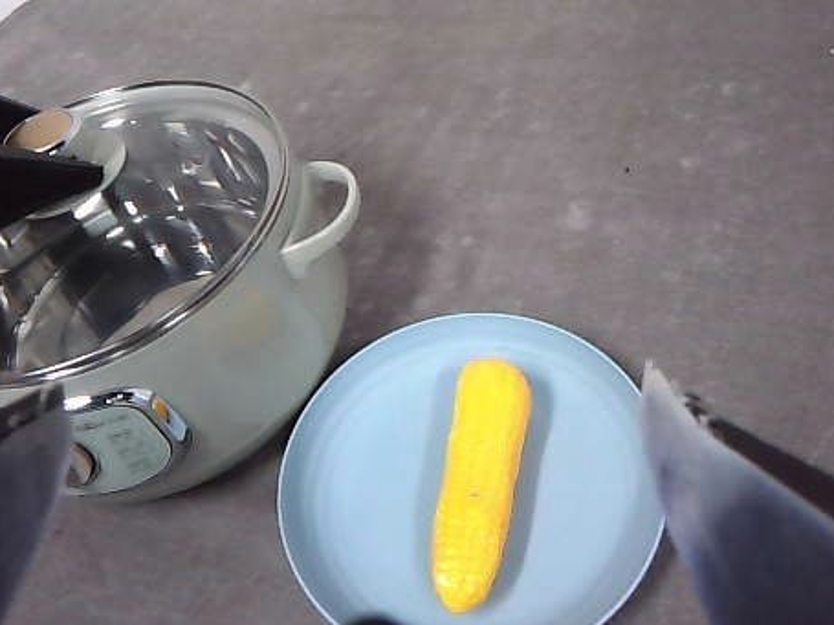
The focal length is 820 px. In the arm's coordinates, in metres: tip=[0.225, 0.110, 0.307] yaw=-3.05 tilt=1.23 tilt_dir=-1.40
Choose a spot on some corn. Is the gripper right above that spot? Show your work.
Corn: at (481, 479)
Spot straight below the gripper: below the picture
Gap right in the picture ≈ 0.006 m
Gap up in the picture ≈ 0.143 m
Picture right, in the arm's axes = (cos(yaw), sin(yaw)) = (cos(-3.05), sin(-3.05)) = (-0.996, -0.091)
Picture up, in the arm's axes = (-sin(yaw), cos(yaw)) = (0.091, -0.996)
Move = gap right × picture right + gap up × picture up = 0.006 × (-0.996, -0.091) + 0.143 × (0.091, -0.996) = (0.007, -0.143) m
Goal = tip + move = (0.225, 0.110) + (0.007, -0.143) = (0.232, -0.033) m
Length of the move = √(0.007² + (-0.143)²) = 0.143 m
Lined up (within 0.02 m)? 0.143 ≥ 0.02, so no
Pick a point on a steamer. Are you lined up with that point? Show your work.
Steamer: at (259, 307)
Spot straight below the gripper: below the picture
Gap right in the picture ≈ -0.092 m
Gap up in the picture ≈ 0.211 m
Picture right, in the arm's axes = (cos(yaw), sin(yaw)) = (cos(-3.05), sin(-3.05)) = (-0.996, -0.091)
Picture up, in the arm's axes = (-sin(yaw), cos(yaw)) = (0.091, -0.996)
Move = gap right × picture right + gap up × picture up = -0.092 × (-0.996, -0.091) + 0.211 × (0.091, -0.996) = (0.111, -0.202) m
Goal = tip + move = (0.225, 0.110) + (0.111, -0.202) = (0.336, -0.092) m
Length of the move = √(0.111² + (-0.202)²) = 0.230 m
Lined up (within 0.02 m)? 0.230 ≥ 0.02, so no
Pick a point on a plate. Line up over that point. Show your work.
Plate: at (349, 490)
Spot straight below the gripper: below the picture
Gap right in the picture ≈ -0.068 m
Gap up in the picture ≈ 0.166 m
Picture right, in the arm's axes = (cos(yaw), sin(yaw)) = (cos(-3.05), sin(-3.05)) = (-0.996, -0.091)
Picture up, in the arm's axes = (-sin(yaw), cos(yaw)) = (0.091, -0.996)
Move = gap right × picture right + gap up × picture up = -0.068 × (-0.996, -0.091) + 0.166 × (0.091, -0.996) = (0.083, -0.159) m
Goal = tip + move = (0.225, 0.110) + (0.083, -0.159) = (0.308, -0.049) m
Length of the move = √(0.083² + (-0.159)²) = 0.179 m
Already lined up (within 0.02 m)? 0.179 ≥ 0.02, so no
